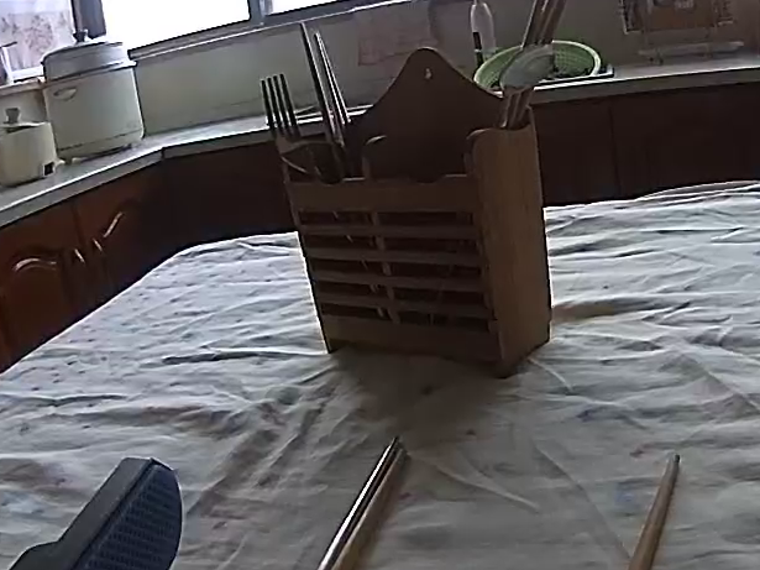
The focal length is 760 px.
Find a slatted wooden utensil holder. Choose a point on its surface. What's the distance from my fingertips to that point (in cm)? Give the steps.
Where the fingertips would meet: pixel (498, 453), depth ≈ 12.9 cm
Slatted wooden utensil holder: pixel (417, 267), depth ≈ 44.4 cm
Ahead = object depth - fingertip depth = 44.4 - 12.9 = 31.5 cm
Right of the fingertips ≈ -4.5 cm
Down from the fingertips ≈ -2.2 cm
Straight-line distance = sqrt(ahead^2 + right^2 + down^2) = sqrt(31.5^2 + (-4.5)^2 + (-2.2)^2) = 31.9 cm
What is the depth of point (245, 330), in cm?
55.2
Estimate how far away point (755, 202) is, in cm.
68.5
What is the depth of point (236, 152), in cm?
169.4
